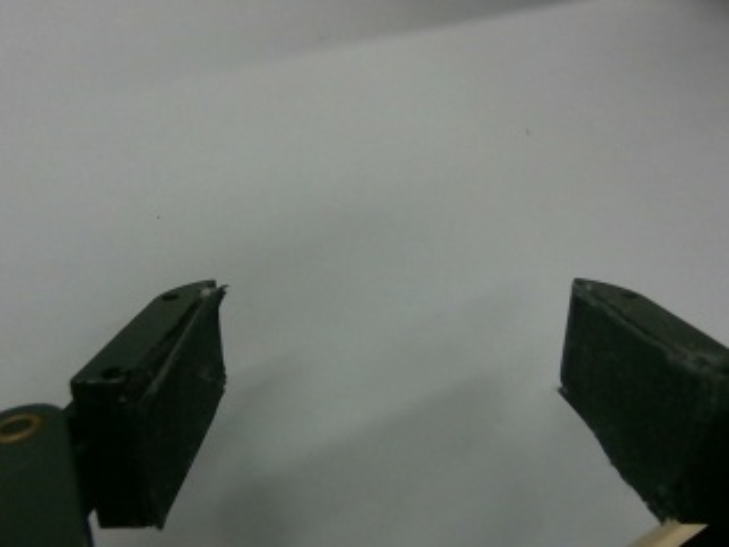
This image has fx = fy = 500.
Camera distance of pixel (137, 126)? No need to be exact. Write numbers in words.
Answer:
sixteen centimetres
Between pixel (215, 140) and pixel (351, 470), which is further from where the shot was taken?
Answer:
pixel (215, 140)
From where this photo was taken, how far away is pixel (721, 304)? No need to be exact. Write numbers in words.
Answer:
fifteen centimetres
Between pixel (67, 331) and pixel (23, 185), which is further from where the shot was taken?
Answer:
pixel (23, 185)
Estimate the camera's range to pixel (506, 395). No need to be exact. Write numbers in words.
Answer:
twelve centimetres
